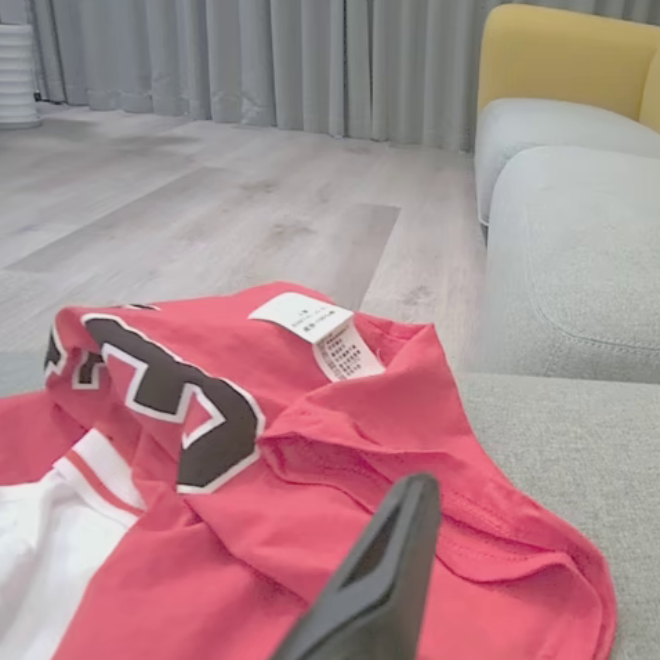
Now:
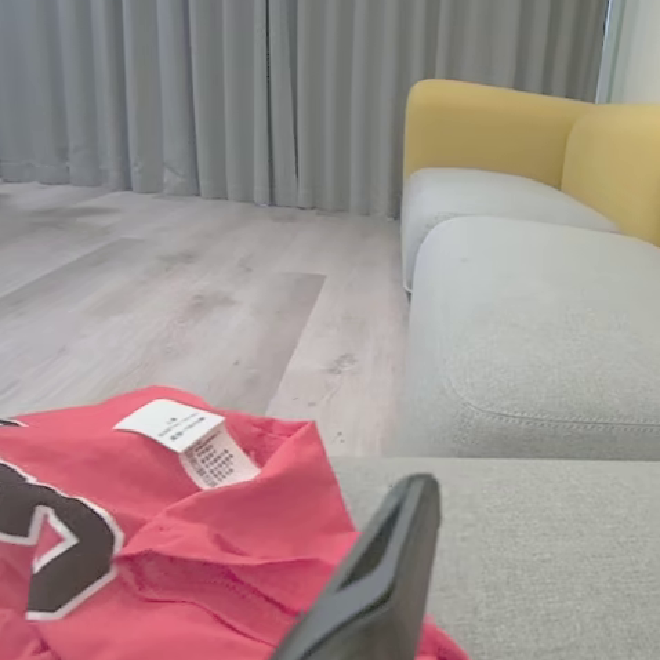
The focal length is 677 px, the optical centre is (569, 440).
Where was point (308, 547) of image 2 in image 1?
[434, 443]
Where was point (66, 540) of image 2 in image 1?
[214, 418]
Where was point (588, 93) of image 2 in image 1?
out of view
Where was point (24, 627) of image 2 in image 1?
[176, 499]
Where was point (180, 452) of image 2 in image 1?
[313, 343]
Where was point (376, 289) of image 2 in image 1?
[449, 222]
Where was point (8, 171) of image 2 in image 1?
[95, 100]
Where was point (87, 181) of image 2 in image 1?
[169, 110]
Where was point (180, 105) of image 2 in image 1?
[258, 33]
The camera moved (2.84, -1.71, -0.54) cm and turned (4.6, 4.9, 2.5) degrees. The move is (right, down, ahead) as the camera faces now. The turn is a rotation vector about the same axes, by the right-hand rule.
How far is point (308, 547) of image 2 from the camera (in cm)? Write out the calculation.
Same point in image 1: (434, 443)
Lens distortion: small
With the camera's turn undone = (434, 443) rotated by (-4.6, -4.9, -2.5) degrees = (373, 505)
Disparity in x = 373 - 308 = 65 px
Pixels from centre = 373 - 569 = -196 px
Depth = (focal length * move right - pixels from centre * move ahead) / disparity = (677 * 2.84 - (-196) * (-0.54)) / 65 = (1922.68 - 105.84) / 65 = 1816.84 / 65 = 28.0 cm
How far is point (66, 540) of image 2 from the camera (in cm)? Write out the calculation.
Same point in image 1: (214, 418)
Lens distortion: too large to triangulate
Depth ~ 21.6 cm
